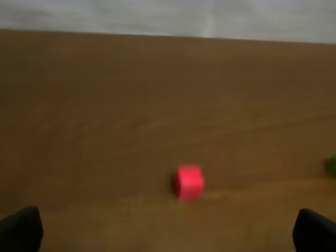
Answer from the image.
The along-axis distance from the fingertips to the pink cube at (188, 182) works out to 16.7 cm.
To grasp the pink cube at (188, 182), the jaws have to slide right.
